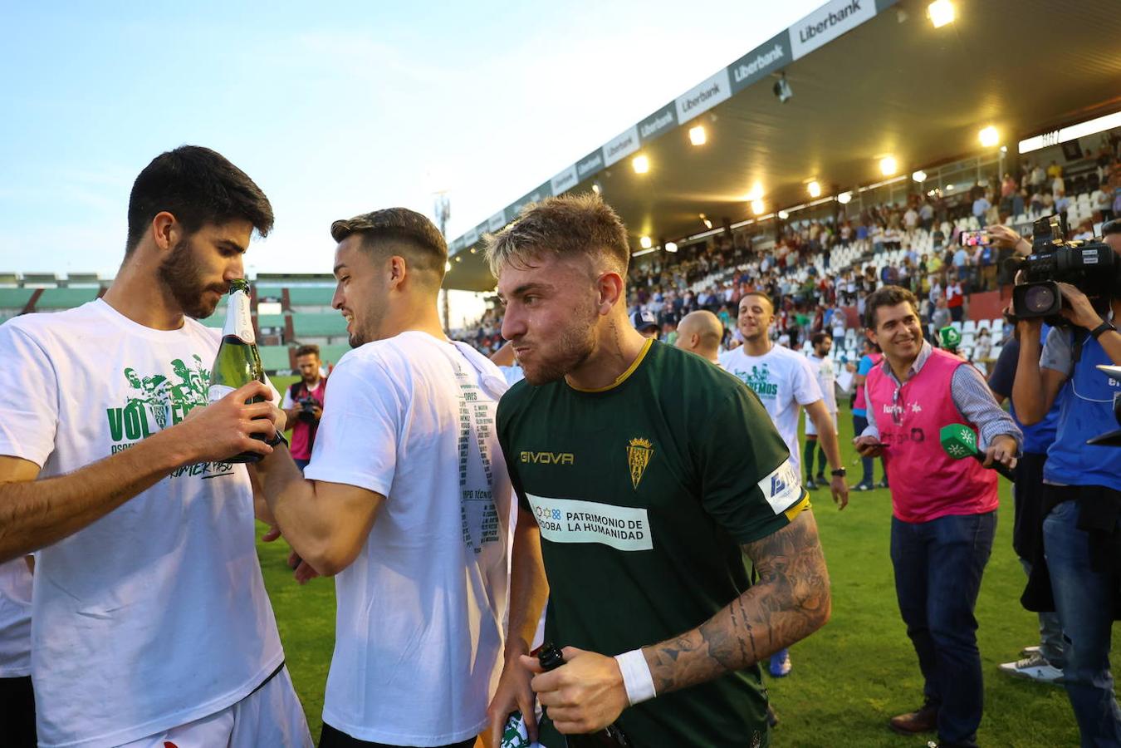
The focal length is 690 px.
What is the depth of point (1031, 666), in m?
4.117
